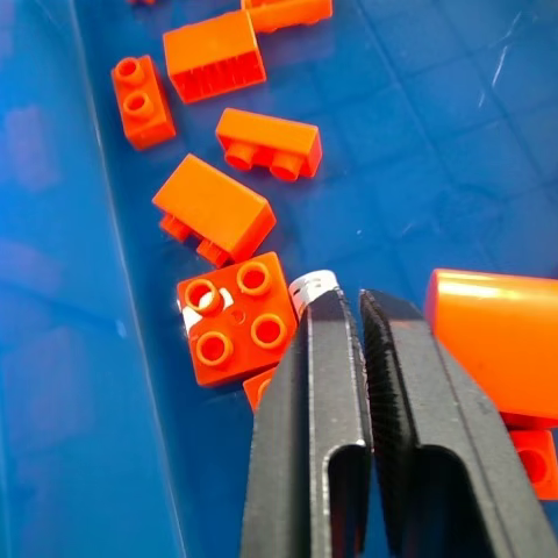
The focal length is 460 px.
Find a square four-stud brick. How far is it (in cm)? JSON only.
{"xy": [235, 324], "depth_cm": 13.0}
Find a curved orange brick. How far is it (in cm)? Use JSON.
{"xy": [512, 344], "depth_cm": 10.0}
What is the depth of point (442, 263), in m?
0.137
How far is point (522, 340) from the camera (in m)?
0.100
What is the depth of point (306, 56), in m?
0.168
